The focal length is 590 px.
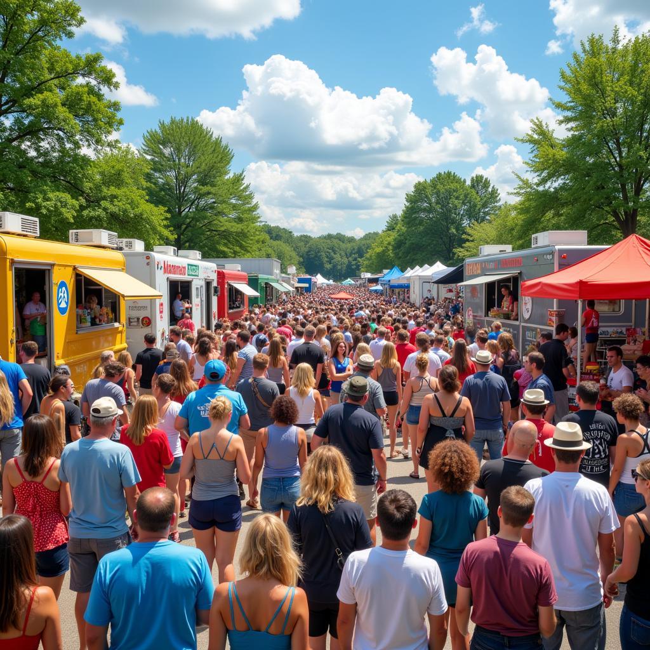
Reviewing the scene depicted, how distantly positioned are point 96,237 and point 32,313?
9.66 feet

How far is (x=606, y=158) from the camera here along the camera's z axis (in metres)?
25.0

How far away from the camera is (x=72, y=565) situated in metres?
4.11

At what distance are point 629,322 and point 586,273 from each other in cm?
271

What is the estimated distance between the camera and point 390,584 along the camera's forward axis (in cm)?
281

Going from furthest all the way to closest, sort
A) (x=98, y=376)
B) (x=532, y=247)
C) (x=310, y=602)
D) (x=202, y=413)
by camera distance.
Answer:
(x=532, y=247) > (x=98, y=376) > (x=202, y=413) > (x=310, y=602)

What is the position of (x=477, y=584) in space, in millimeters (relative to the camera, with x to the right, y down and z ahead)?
(766, 1307, 2963)

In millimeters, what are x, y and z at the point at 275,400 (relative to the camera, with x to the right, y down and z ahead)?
(-431, 655, 5078)

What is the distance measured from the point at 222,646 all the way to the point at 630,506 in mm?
3822

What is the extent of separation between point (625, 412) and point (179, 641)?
3822 mm

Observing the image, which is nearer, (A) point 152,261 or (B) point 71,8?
(A) point 152,261

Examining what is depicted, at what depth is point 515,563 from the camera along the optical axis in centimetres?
290

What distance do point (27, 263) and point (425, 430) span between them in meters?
6.17

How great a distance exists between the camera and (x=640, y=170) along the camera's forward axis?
931 inches

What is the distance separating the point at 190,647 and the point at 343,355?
22.3 ft

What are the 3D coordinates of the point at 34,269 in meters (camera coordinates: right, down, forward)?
(-4.49, -0.86, 9.09)

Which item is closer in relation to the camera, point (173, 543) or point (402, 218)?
point (173, 543)

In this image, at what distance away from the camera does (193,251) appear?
21.2 metres

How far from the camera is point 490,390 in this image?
21.3ft

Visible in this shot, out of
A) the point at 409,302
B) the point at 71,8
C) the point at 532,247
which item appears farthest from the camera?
the point at 409,302

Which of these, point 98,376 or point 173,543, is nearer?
point 173,543

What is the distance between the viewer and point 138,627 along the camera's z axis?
2.72 meters

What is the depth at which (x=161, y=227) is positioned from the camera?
83.9ft
